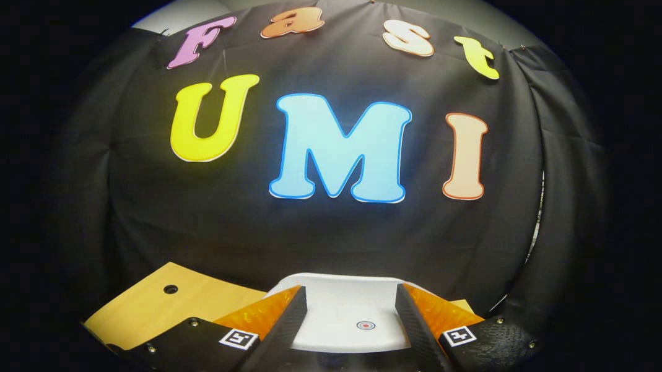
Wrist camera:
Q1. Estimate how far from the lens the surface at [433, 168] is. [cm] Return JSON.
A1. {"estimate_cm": 47.9}

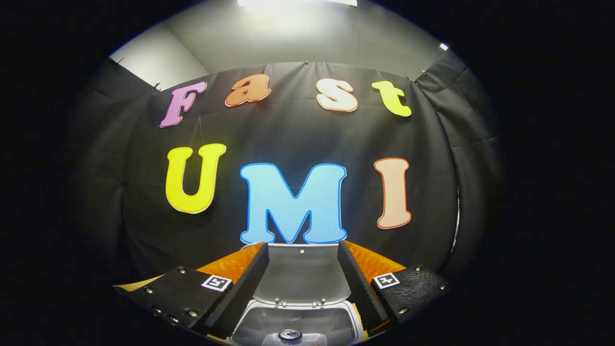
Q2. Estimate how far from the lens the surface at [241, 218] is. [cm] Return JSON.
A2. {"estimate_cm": 44.7}

